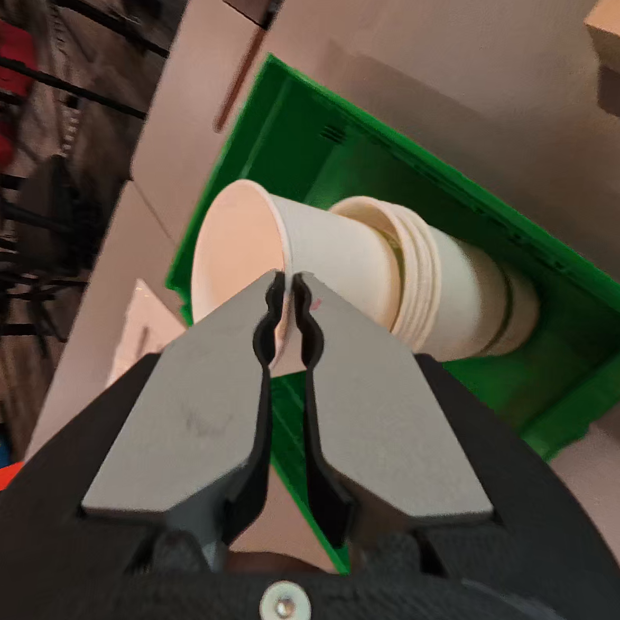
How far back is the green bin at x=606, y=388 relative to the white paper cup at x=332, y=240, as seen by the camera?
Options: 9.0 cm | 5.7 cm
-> 5.7 cm
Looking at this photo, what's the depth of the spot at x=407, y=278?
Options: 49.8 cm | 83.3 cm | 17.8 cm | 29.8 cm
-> 17.8 cm
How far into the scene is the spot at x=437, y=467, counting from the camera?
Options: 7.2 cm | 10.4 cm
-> 7.2 cm
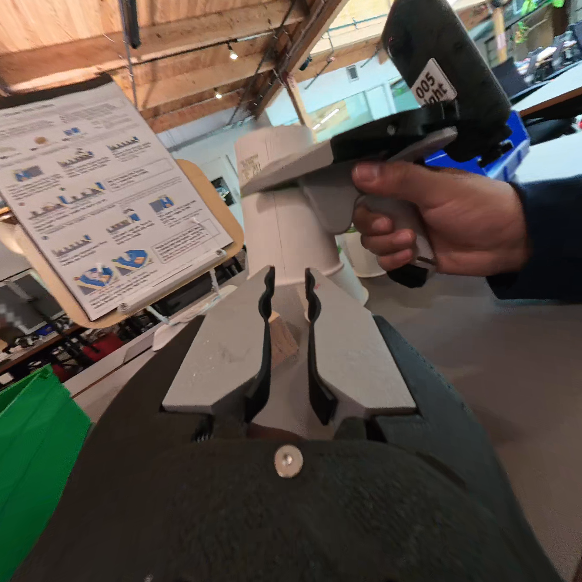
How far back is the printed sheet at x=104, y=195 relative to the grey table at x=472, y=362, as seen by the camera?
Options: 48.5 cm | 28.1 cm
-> 28.1 cm
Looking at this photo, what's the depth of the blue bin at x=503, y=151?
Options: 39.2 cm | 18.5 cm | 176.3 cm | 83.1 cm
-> 18.5 cm
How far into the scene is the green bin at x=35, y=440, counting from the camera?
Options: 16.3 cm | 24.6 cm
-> 24.6 cm
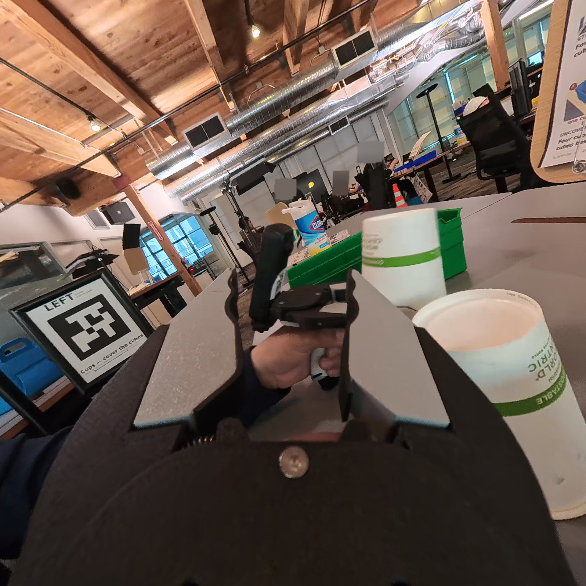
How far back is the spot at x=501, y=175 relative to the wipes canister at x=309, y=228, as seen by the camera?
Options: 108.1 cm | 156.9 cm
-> 156.9 cm
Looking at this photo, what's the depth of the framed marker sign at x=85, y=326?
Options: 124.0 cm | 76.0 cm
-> 76.0 cm
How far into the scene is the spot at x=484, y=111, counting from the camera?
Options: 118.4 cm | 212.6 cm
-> 212.6 cm
